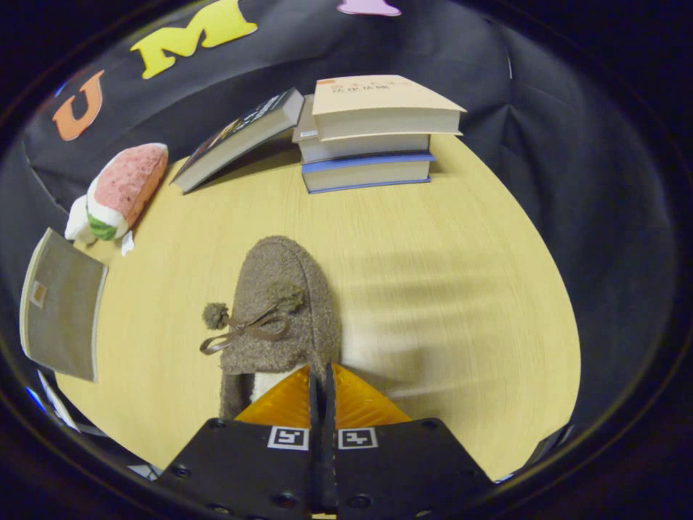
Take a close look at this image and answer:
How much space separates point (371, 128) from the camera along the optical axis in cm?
20.2

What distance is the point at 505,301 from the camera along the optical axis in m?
0.175

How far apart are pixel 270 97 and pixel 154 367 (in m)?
0.694

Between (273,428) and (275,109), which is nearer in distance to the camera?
(273,428)

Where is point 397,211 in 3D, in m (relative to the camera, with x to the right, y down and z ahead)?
(0.057, -0.061, 0.252)

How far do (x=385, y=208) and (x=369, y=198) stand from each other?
2.6 centimetres

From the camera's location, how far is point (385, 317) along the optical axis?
0.184 metres

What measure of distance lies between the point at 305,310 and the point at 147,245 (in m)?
0.339

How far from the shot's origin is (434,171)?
0.292 m

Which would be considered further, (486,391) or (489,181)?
(489,181)

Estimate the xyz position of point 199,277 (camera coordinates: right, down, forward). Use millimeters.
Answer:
(-168, 23, 229)

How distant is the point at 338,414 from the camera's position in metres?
0.080

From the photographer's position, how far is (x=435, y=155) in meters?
0.318

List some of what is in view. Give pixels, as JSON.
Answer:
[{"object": "grey box", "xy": [61, 315]}]

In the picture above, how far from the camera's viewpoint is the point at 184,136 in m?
0.462

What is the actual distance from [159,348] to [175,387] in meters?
0.058

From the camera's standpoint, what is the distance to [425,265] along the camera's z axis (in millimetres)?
208
